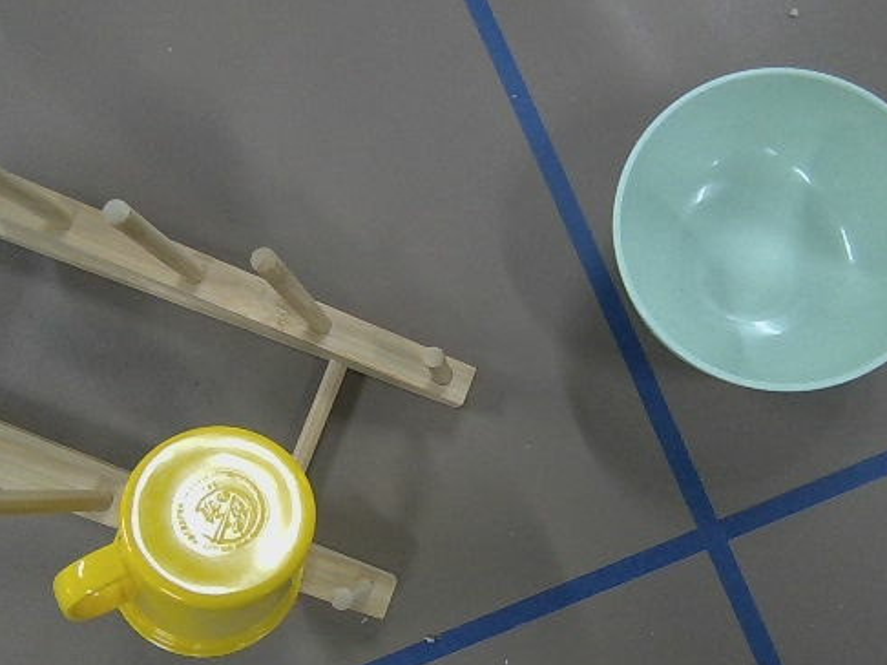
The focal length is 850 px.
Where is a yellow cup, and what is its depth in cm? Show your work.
Position in the image: (218, 514)
Opposite edges: (120, 512), (301, 570)
Size in the image = sqrt((301 - 120)^2 + (570 - 512)^2) = 190 px
Actual size: about 6.3 cm
Distance from the camera = focal length * actual size / size in the image = 850 * 6.3 / 190 = 28.2 cm
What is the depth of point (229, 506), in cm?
29.4
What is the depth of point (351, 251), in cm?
40.9
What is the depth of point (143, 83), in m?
0.428
